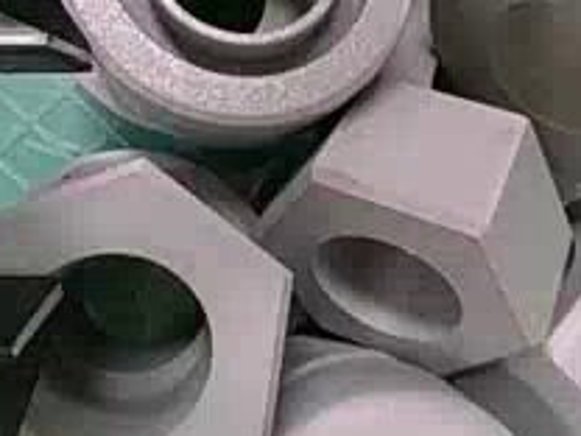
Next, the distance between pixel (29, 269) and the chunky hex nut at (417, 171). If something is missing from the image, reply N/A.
Roughly 0.103 m.

